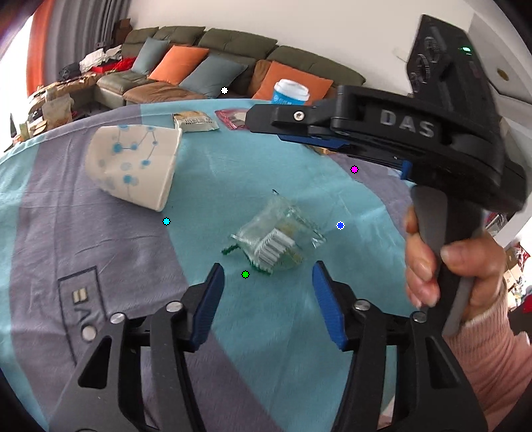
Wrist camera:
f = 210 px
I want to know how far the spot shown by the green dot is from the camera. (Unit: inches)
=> It's about 5.2 inches away.
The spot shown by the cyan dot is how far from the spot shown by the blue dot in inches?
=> Just about 6.4 inches.
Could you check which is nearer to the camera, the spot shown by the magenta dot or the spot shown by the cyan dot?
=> The spot shown by the cyan dot, it seems.
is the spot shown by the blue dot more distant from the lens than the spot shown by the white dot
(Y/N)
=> N
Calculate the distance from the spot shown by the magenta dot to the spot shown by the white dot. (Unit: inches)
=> I'd say 47.3 inches.
